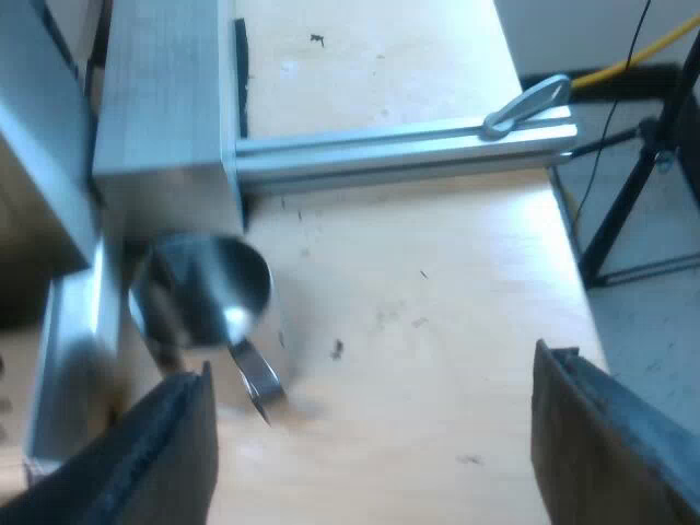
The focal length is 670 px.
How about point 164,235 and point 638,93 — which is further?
point 638,93

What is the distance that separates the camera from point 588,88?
5.036ft

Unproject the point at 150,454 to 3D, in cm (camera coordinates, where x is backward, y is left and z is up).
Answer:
(-8.4, 2.6, -2.3)

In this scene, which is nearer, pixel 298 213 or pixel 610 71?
pixel 298 213

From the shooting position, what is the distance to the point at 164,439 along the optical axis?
0.089m

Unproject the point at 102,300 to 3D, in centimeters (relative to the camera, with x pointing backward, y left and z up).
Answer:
(-39.1, 15.0, -1.5)

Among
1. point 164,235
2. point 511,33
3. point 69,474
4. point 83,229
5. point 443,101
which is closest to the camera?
point 69,474

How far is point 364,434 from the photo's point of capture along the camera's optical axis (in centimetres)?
39.0

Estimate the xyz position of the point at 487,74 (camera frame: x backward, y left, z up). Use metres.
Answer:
(-0.547, -0.104, 0.163)

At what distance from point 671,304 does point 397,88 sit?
95.0 centimetres

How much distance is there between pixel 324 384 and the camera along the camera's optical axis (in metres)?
0.407

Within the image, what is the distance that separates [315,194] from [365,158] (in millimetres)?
49

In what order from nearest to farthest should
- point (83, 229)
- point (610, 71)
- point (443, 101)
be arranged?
point (83, 229) → point (443, 101) → point (610, 71)

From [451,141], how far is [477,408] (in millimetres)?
186

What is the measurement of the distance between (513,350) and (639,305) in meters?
0.966

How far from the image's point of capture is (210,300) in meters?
0.386

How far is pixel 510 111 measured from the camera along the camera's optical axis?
462 millimetres

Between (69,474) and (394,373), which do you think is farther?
(394,373)

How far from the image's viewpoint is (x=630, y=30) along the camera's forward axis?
1.391 m

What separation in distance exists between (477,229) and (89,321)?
25.6 centimetres

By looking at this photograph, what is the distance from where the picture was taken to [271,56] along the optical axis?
0.567m

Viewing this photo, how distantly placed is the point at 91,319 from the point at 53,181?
0.079 meters

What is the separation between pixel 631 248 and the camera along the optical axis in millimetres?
1348
